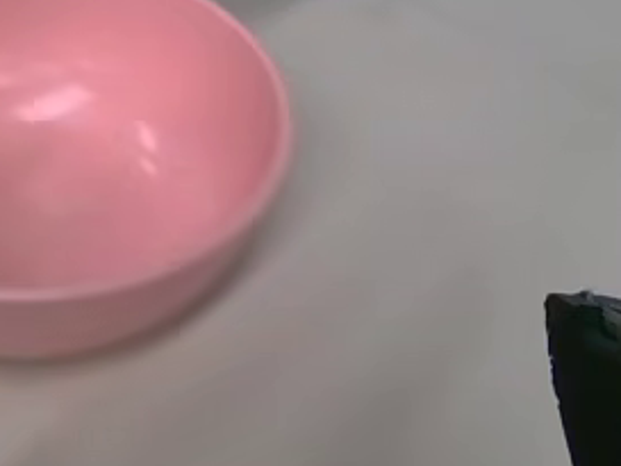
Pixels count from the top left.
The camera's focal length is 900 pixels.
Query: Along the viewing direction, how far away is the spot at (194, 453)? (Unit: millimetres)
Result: 217 mm.
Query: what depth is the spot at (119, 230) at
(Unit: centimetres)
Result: About 25.8 cm.
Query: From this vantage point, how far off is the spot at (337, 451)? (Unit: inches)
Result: 8.8 in or so.
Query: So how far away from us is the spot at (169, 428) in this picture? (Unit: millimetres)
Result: Around 220 mm.
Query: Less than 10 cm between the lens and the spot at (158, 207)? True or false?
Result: false
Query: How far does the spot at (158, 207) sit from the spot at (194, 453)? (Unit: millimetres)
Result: 80 mm or so.
